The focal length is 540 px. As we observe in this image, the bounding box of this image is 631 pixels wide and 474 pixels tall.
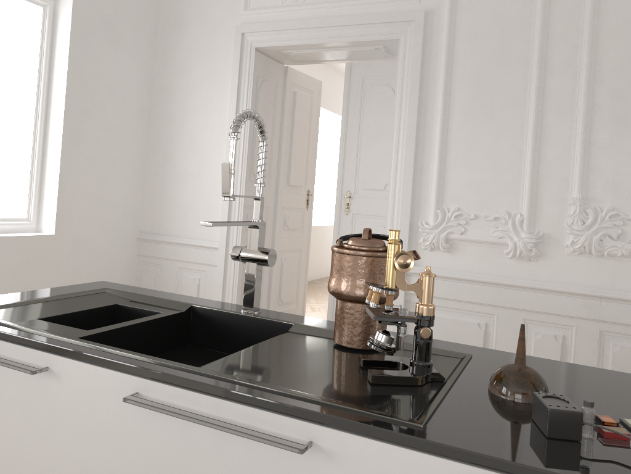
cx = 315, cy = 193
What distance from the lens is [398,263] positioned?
109 centimetres

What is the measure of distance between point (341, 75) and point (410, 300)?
5.62 metres

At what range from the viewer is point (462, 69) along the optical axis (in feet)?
12.2

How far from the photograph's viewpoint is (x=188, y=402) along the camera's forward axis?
987 millimetres

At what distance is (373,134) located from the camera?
14.9 feet

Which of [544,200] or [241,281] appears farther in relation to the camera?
[241,281]

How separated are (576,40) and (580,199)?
100cm

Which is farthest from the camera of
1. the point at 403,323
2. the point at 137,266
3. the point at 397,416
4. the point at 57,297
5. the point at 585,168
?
the point at 137,266

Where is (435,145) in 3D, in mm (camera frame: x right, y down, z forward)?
(828, -325, 3746)

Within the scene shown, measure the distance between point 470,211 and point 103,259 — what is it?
292 cm

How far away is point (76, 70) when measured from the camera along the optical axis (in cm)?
411

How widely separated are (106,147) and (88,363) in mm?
3625

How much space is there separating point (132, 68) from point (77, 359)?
393 centimetres

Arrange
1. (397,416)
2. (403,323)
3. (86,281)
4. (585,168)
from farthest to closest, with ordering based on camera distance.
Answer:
(86,281)
(585,168)
(403,323)
(397,416)

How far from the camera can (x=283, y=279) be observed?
16.6ft

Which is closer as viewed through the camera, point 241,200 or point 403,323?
point 403,323

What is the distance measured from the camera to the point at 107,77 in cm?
438

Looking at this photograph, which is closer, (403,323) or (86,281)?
(403,323)

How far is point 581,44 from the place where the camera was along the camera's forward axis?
3398 mm

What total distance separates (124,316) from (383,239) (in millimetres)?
794

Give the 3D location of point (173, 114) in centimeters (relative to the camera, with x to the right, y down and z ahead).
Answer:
(-123, -68, 473)

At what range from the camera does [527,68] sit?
353 centimetres

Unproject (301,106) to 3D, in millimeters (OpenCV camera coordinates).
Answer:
(-137, -818, 5136)
